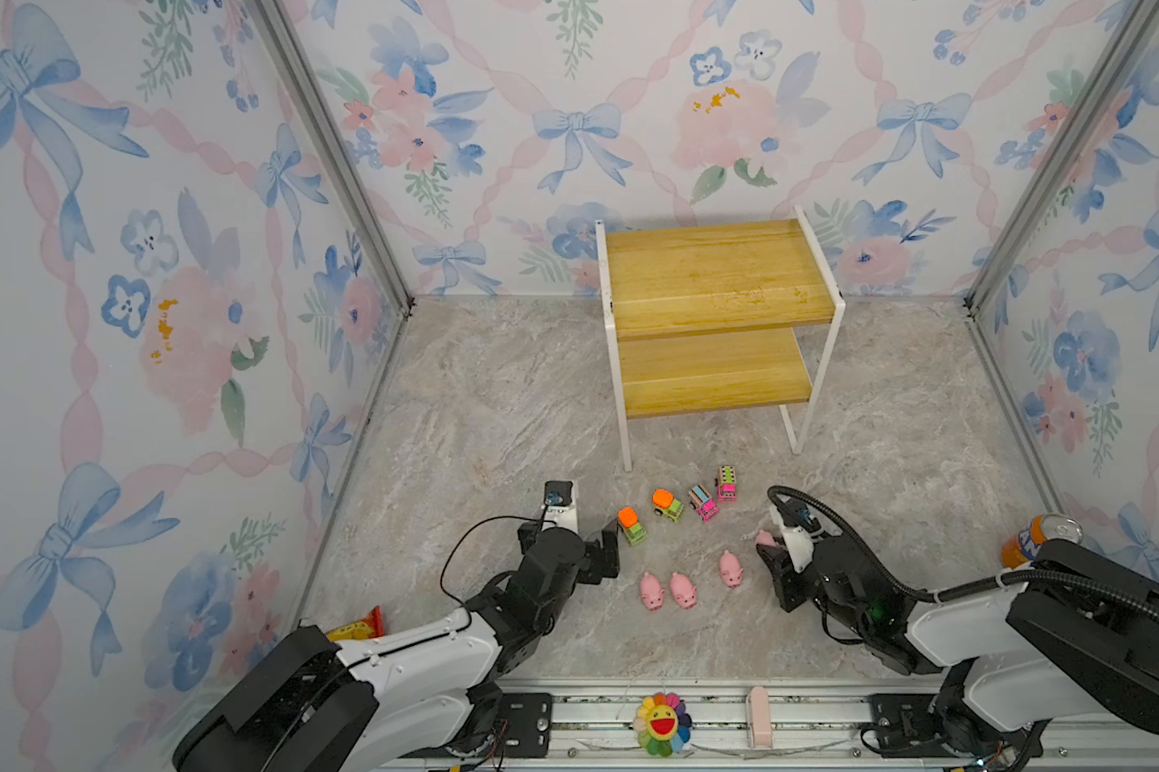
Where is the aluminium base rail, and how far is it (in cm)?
(857, 749), 73.6 cm
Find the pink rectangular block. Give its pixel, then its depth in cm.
(763, 736), 73.2 cm
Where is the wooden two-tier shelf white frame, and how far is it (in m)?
(694, 308), 0.761 m
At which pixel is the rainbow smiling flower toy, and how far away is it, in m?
(663, 722), 0.751 m
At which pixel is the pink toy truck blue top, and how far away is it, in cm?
(699, 497), 92.2 cm
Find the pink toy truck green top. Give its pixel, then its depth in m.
(728, 488), 0.933 m
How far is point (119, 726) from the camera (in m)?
0.61
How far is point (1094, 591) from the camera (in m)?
0.51
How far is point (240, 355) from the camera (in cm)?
77.6
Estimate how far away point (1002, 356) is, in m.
1.18
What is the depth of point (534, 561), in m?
0.66
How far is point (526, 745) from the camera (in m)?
0.74
